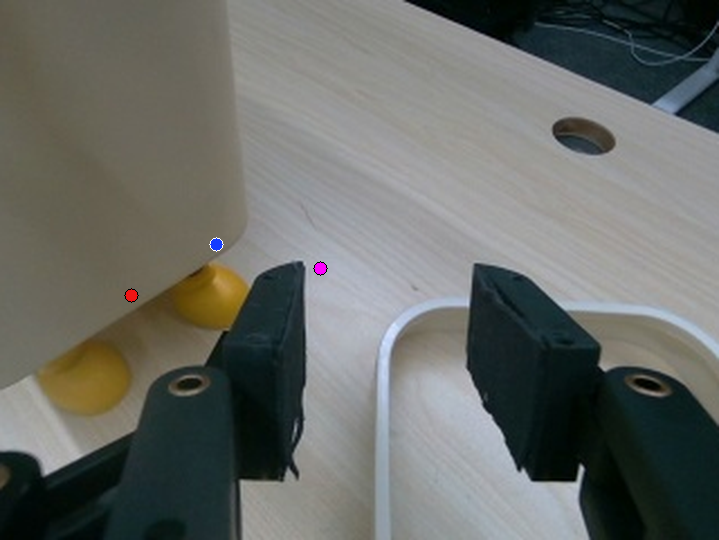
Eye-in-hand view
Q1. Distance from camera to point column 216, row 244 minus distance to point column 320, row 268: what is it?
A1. -9.5 centimetres

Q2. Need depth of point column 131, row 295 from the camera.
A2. 18.5 centimetres

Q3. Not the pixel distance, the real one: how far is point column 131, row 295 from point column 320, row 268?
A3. 13.2 centimetres

